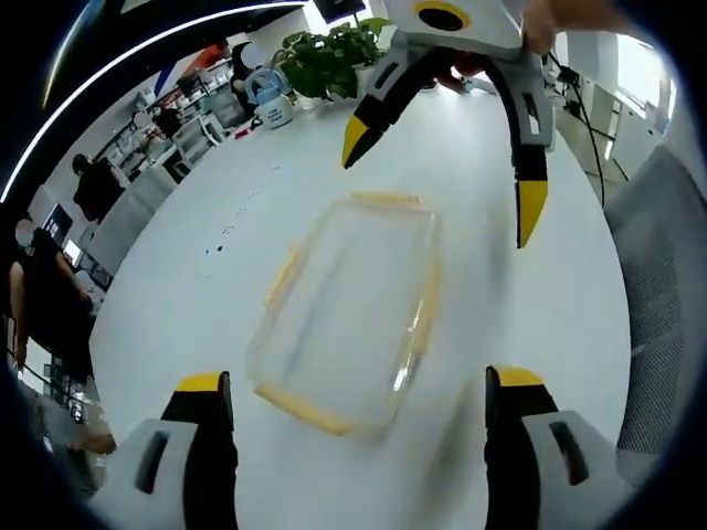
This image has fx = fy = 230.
> From the camera's point of view, is pixel column 407, row 415 more than 40 centimetres away? Format: JSON
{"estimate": false}
> From the camera's point of view, is pixel column 256, row 367 more than 10 centimetres away? Format: JSON
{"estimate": true}
> From the camera's point of view, is pixel column 335, row 324 more than 33 centimetres away? Format: JSON
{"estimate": false}
> From the camera's point of view, is pixel column 324, row 124 more than 70 centimetres away? Format: JSON
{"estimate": false}
> From the camera's point of view, is pixel column 539, row 144 more than 20 centimetres away? Format: JSON
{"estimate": false}
> From the camera's point of view, is pixel column 251, row 380 more than 10 centimetres away? Format: JSON
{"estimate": true}
> Is pixel column 276, row 199 at less than 25 centimetres from the camera? Format: JSON
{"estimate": false}
> How long would a straight line from pixel column 407, row 415 to pixel column 324, row 124 be? (in centimetres) Format: JSON
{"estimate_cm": 62.6}
